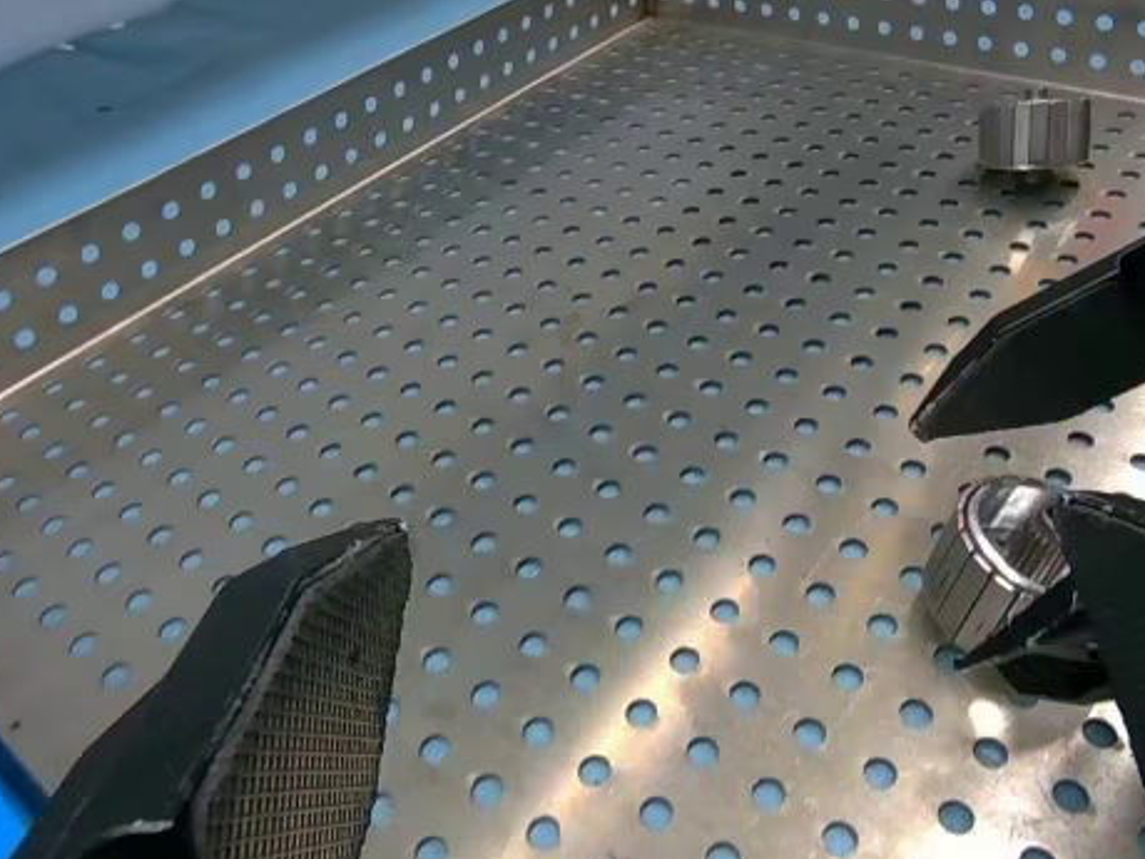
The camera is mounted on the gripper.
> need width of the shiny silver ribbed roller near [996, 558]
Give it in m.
0.023 m.
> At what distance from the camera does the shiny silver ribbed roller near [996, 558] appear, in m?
0.193 m.
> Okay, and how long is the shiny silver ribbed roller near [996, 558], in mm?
37 mm.
